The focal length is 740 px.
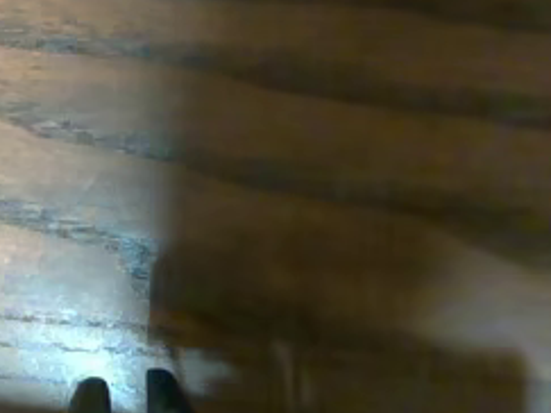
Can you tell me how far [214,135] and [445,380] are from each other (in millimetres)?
45

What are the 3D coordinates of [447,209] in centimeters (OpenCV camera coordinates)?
(2.1, 0.0, 10.1)

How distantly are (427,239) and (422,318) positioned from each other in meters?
0.011

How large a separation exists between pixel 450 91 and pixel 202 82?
0.031 m

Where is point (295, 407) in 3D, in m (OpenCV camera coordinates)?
(0.002, 0.028, 0.109)

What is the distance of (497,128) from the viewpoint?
98mm

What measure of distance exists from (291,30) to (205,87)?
0.53 inches

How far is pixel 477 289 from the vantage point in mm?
103

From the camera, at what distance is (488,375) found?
0.346 ft

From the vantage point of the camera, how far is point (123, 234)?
106 mm

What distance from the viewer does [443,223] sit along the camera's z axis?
102 mm

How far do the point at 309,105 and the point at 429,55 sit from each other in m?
0.016

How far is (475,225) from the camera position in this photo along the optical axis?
10.1 centimetres

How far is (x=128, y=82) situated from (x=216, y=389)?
0.152 ft

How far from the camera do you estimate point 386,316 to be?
0.345 feet

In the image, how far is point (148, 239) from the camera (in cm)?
10.5

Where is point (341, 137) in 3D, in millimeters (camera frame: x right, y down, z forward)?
(8, -9, 100)

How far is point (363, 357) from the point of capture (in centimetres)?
10.7
